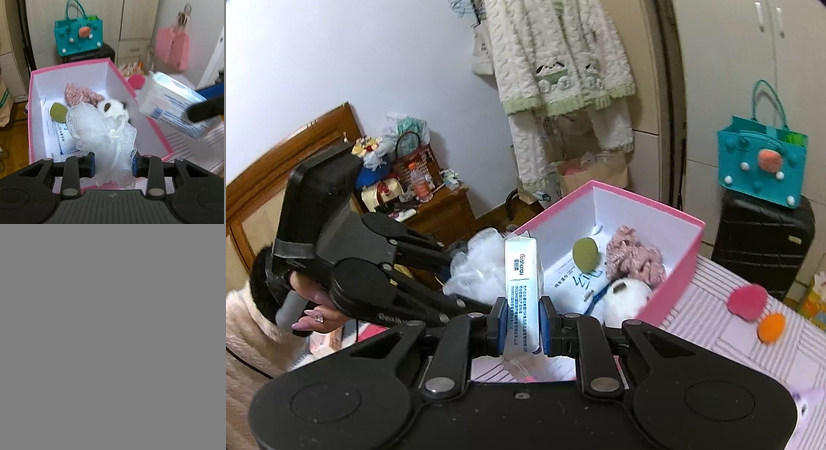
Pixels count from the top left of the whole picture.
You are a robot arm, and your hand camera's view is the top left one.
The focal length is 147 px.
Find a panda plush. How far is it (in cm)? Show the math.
Position in the image: (113, 108)
Edge pixels: (96, 104), (128, 112)
Apparent size = sqrt((128 - 96)^2 + (112 - 104)^2) = 33 px
True size: about 6.9 cm
Distance from the camera = focal length * true size / apparent size = 147 * 6.9 / 33 = 30.7 cm
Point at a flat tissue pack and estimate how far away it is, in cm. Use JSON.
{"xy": [63, 139], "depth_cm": 29.4}
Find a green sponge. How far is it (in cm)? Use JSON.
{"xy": [58, 113], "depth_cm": 30.2}
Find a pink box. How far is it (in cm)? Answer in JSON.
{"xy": [152, 129], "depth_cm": 24.2}
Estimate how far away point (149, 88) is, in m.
0.126
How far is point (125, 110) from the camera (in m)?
0.306
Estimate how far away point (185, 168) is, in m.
0.084
